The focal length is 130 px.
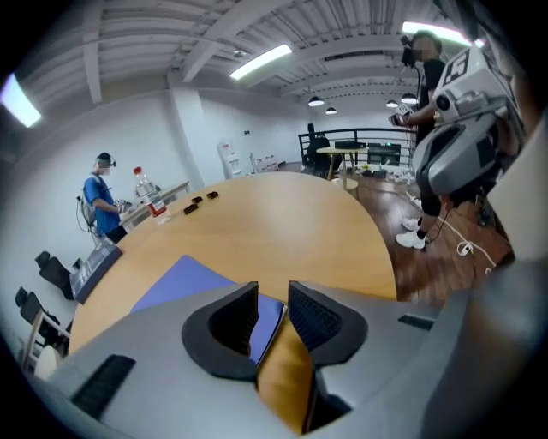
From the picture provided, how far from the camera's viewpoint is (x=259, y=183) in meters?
0.51

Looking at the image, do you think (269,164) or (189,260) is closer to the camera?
(189,260)

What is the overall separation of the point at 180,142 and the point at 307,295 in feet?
10.21

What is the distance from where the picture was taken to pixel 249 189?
1.536 feet

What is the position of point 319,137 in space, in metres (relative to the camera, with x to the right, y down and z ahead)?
(0.860, -1.554, 2.174)

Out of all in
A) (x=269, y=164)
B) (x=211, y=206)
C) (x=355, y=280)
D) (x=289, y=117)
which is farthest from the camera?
(x=289, y=117)

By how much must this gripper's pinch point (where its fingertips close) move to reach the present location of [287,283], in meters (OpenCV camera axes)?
(0.006, 0.019, 0.026)

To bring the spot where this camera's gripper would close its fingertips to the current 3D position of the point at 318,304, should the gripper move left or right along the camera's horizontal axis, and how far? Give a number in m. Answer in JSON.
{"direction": "right", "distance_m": 0.018}

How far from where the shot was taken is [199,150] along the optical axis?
219.8 cm

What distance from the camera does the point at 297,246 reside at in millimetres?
181

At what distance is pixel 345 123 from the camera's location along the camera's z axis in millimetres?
4756

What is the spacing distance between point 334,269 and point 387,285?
60mm

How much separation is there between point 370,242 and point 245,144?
392.3 centimetres

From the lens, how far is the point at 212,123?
2424 mm

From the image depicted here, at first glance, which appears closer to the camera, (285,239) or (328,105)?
(285,239)

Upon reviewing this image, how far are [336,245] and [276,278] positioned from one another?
9.1 cm

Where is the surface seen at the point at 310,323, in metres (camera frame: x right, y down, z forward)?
(0.024, 0.070, 0.071)

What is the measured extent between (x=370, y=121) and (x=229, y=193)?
22.669 ft

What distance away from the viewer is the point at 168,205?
25.71 inches

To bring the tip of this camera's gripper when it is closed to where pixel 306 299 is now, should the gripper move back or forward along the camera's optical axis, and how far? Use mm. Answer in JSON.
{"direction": "back", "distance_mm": 33}

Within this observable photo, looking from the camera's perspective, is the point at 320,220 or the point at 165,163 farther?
the point at 165,163

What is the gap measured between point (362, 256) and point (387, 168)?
11.463 feet

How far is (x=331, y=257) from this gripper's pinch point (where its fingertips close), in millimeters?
75

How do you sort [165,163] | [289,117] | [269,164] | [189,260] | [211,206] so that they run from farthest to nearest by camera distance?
[289,117] > [269,164] > [165,163] > [211,206] > [189,260]

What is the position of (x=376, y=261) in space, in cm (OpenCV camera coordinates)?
(12.0, 5.0, 12.7)

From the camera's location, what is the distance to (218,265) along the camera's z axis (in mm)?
181

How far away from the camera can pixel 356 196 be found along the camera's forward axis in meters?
1.86
